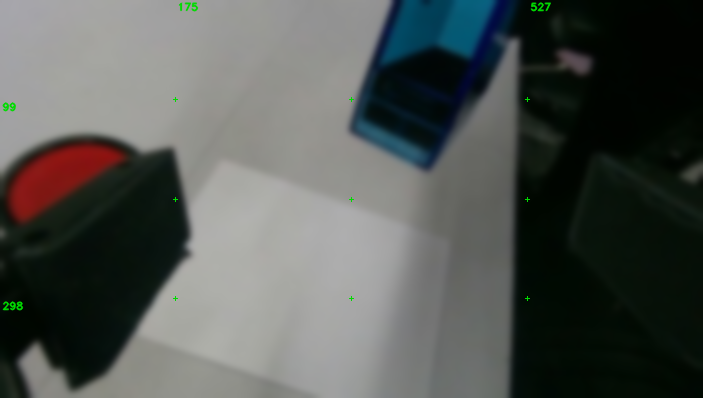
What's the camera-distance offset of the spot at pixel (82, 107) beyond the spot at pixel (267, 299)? about 0.042 m
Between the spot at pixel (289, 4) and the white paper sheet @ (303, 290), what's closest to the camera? the white paper sheet @ (303, 290)
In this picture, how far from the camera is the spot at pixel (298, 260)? about 0.212 m
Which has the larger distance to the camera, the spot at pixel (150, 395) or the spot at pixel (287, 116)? the spot at pixel (287, 116)
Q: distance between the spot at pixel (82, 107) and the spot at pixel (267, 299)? about 0.168 m
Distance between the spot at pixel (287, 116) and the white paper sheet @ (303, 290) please about 0.125 m
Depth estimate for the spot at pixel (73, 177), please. about 0.199 m
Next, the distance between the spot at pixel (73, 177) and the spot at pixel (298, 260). about 0.122 m
